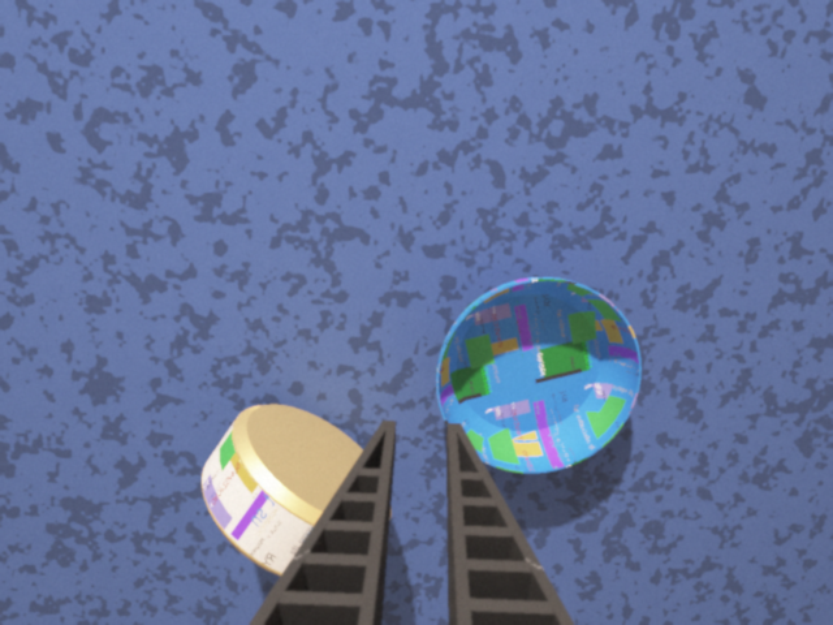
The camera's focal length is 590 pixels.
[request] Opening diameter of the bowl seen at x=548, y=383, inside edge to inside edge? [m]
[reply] about 0.099 metres
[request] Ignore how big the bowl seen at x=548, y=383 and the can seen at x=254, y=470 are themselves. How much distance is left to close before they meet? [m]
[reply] about 0.041 metres
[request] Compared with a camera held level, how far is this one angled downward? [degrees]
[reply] about 75°
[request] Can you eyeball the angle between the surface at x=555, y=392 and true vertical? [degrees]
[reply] about 90°
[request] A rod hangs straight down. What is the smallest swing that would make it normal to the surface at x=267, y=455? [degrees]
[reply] about 90°
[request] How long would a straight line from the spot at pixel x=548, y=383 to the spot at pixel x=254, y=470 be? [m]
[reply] about 0.155 metres
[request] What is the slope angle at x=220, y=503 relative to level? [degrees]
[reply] about 45°
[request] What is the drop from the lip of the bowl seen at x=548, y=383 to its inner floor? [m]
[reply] about 0.022 metres
